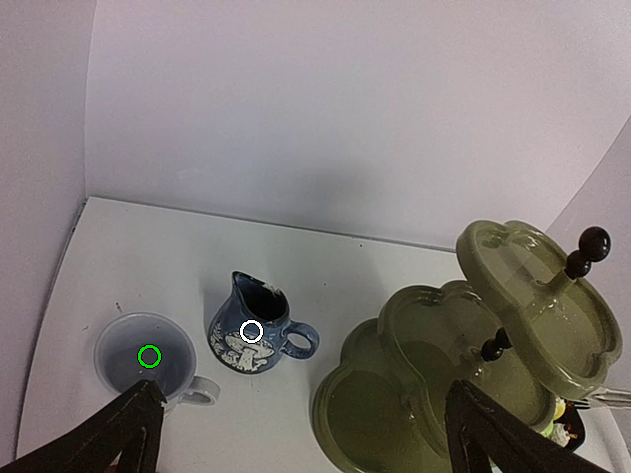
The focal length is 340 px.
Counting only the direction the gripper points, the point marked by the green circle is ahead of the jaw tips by 5.5 in.
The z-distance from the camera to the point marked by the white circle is 12.9 in.
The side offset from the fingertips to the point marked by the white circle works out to 2.2 in to the left.
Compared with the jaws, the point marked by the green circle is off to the left.
